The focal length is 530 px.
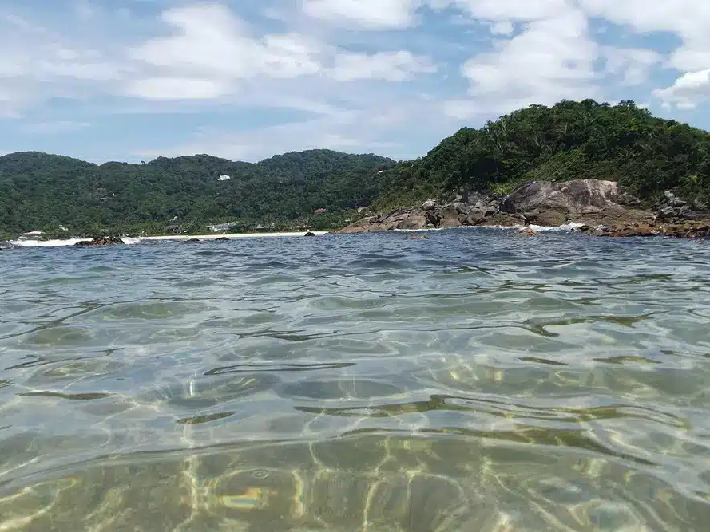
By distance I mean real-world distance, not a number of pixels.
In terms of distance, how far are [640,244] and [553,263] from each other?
897 centimetres

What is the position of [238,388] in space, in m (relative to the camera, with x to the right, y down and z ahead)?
(-0.85, 0.89, 3.86)

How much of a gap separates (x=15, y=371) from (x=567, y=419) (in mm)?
4293

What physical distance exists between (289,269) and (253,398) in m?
9.04

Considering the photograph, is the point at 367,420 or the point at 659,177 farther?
the point at 659,177

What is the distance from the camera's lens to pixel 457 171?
2506 inches

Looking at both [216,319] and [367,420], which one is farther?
[216,319]

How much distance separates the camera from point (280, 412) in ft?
11.0

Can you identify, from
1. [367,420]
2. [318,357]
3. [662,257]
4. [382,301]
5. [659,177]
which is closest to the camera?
[367,420]

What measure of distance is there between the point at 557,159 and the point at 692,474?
2350 inches

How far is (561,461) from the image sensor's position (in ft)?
8.61

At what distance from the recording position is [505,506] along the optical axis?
7.58 feet

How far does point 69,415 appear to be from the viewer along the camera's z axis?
3.41 m

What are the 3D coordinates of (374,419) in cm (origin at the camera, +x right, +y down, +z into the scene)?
(12, 94, 321)

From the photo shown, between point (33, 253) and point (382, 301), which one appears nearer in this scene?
point (382, 301)

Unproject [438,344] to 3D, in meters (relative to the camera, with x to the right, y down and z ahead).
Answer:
(0.77, 0.72, 4.87)

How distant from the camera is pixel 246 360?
4.57 m

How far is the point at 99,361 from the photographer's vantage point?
15.2ft

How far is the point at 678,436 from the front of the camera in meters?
2.88

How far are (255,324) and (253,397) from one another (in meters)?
2.40

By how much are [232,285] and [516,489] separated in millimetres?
7716

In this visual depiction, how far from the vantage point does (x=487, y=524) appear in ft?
7.24

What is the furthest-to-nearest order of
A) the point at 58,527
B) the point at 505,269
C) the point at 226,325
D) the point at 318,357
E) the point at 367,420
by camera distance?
the point at 505,269, the point at 226,325, the point at 318,357, the point at 367,420, the point at 58,527
